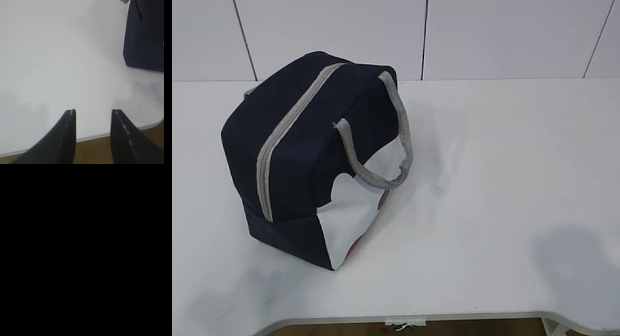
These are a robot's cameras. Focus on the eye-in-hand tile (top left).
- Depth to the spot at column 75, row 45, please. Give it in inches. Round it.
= 19
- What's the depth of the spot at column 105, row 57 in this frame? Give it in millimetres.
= 447
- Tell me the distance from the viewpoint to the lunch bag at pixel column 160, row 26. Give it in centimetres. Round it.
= 30
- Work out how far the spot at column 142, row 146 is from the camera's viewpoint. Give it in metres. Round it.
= 0.08
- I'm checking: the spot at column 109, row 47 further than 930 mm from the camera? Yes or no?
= no
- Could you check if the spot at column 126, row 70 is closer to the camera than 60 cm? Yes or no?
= yes
